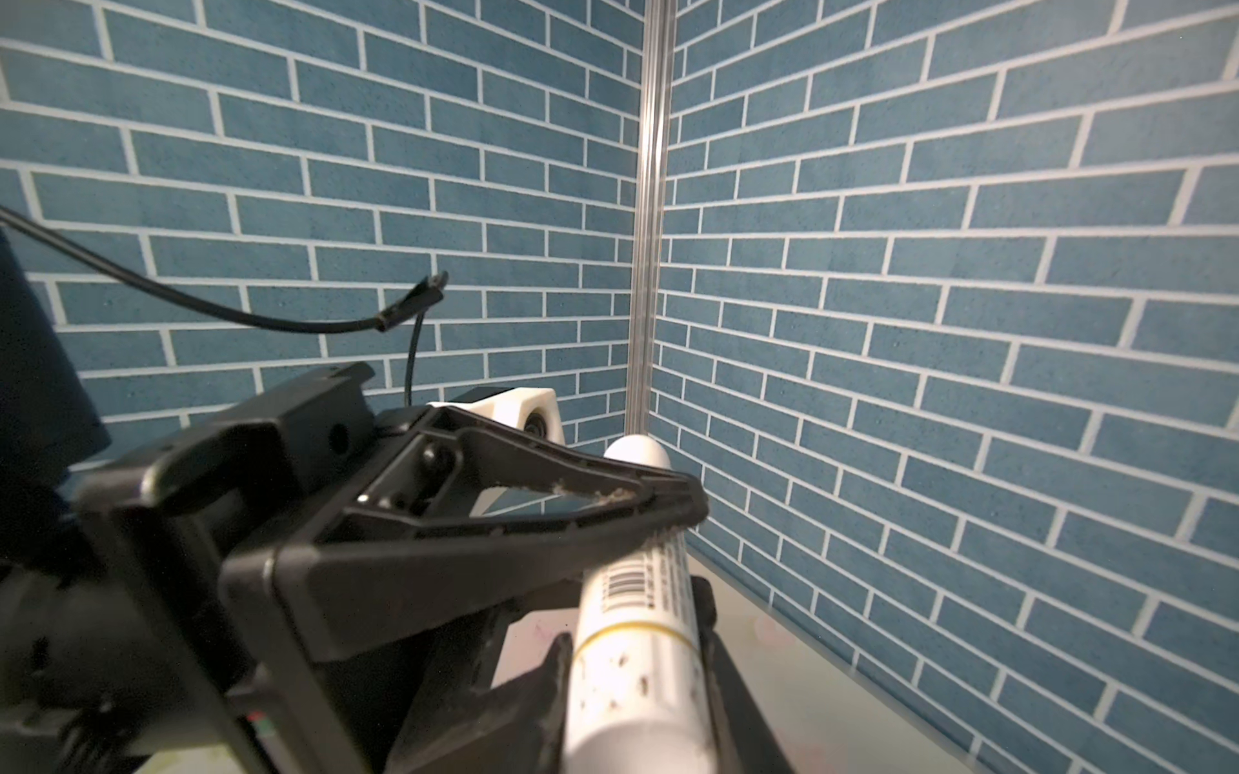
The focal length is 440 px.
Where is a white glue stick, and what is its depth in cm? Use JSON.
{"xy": [639, 711], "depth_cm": 6.8}
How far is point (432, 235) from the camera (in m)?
0.548
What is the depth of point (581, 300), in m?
0.705
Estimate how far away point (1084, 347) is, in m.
0.350
